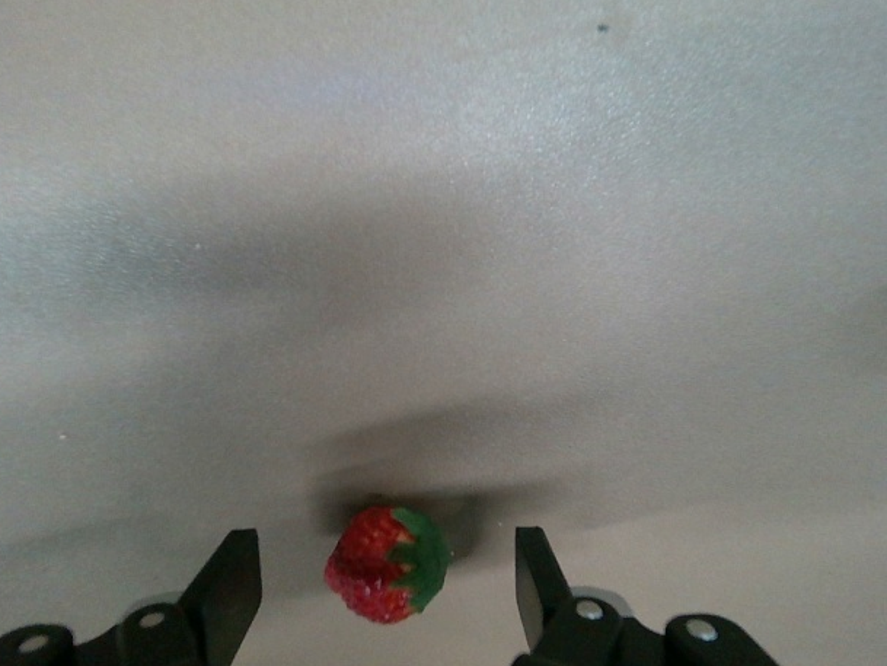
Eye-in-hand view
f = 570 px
<question>Quick one: fingertip distance to the small red strawberry? No need to be exact. Answer in a sentence.</question>
<answer>The gap from the gripper tips to the small red strawberry is around 9 millimeters.</answer>
